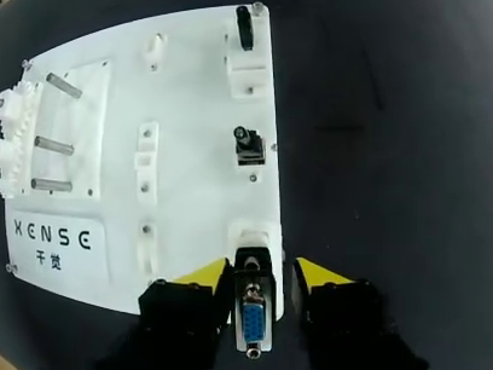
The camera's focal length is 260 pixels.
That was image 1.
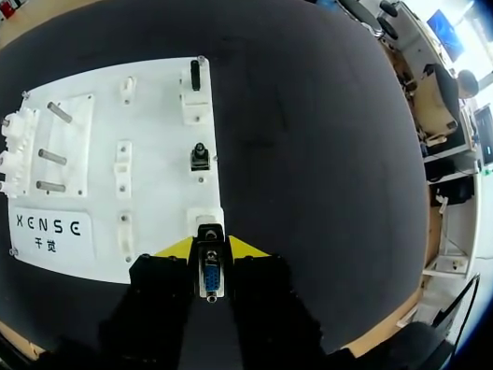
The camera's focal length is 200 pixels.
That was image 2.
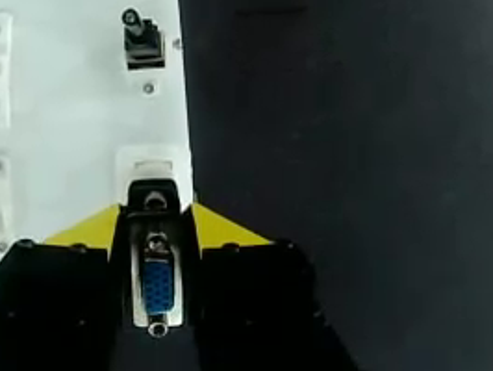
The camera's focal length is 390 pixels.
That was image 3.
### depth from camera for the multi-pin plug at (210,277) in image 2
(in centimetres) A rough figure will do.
10 cm

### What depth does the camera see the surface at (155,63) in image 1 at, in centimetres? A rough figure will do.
18 cm

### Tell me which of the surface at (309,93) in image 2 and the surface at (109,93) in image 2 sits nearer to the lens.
the surface at (109,93) in image 2

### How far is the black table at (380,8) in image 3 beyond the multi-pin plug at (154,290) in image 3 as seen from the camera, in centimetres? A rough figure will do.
9 cm

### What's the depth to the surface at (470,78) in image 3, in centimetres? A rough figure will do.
22 cm

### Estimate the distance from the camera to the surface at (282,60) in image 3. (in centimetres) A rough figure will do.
19 cm

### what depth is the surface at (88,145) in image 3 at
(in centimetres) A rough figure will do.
17 cm

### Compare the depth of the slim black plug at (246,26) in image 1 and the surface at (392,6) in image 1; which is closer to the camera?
the slim black plug at (246,26) in image 1

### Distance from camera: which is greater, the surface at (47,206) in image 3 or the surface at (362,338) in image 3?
the surface at (362,338) in image 3

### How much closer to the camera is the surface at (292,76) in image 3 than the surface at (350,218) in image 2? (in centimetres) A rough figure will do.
4 cm

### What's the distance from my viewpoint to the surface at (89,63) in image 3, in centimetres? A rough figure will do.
17 cm

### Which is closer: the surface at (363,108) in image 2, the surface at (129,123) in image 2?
the surface at (129,123) in image 2

